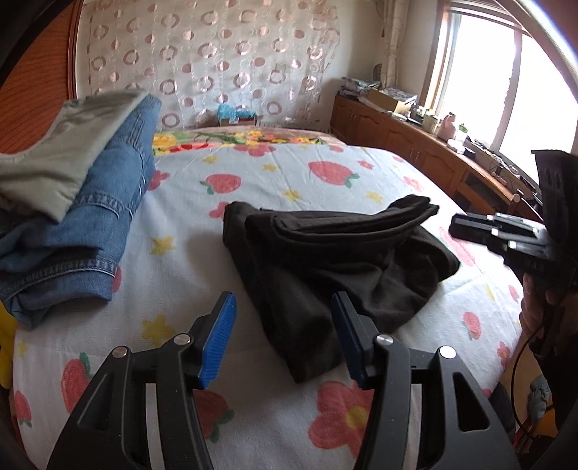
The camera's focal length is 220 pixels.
**Question:** Between the strawberry-print bed @ (289, 170) and the folded dark pants @ (325, 253), which is nearer the lens?
[A] the folded dark pants [B] the strawberry-print bed
**Answer:** A

**Question:** Which one is closer to the lens, the surface at (359, 223) or the surface at (425, 376), in this image?
[A] the surface at (359, 223) [B] the surface at (425, 376)
**Answer:** B

**Question:** What's the additional depth of the surface at (296, 198) compared with the surface at (294, 363)?
[A] 0.017m [B] 0.034m [C] 0.138m [D] 0.069m
**Answer:** C

**Question:** How far away from the viewer does the surface at (283, 379) sit?
[A] 0.061m [B] 0.123m
**Answer:** B

**Question:** Not the pixel distance, the real one: how far is the folded dark pants @ (325, 253) from the surface at (283, 379)?
[A] 0.138m [B] 0.088m [C] 0.215m
**Answer:** B

**Question:** Given the surface at (115, 337) and the surface at (451, 238), return the one closer to the camera.
[A] the surface at (115, 337) [B] the surface at (451, 238)
**Answer:** A

**Question:** need distance the strawberry-print bed @ (289, 170) to the surface at (359, 223)
[A] 0.183m [B] 0.381m [C] 0.088m
**Answer:** A

**Question:** Any idea how far the surface at (425, 376) is from the surface at (296, 198)?
[A] 1.052m [B] 0.229m [C] 0.107m [D] 0.491m
**Answer:** B

